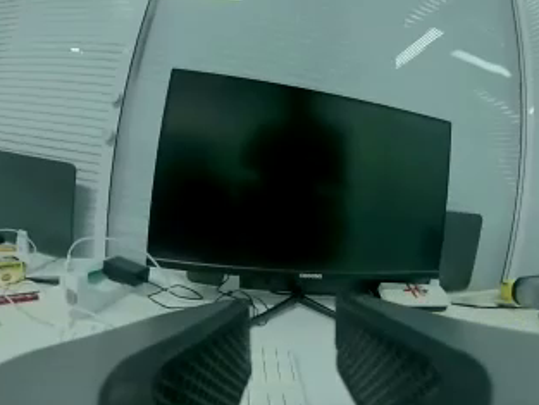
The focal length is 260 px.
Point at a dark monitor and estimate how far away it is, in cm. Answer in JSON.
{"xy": [305, 180], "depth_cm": 47.8}
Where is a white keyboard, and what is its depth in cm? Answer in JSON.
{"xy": [272, 385], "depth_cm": 28.0}
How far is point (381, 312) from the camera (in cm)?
7.9
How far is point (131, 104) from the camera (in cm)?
57.6
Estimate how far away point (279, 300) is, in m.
0.545
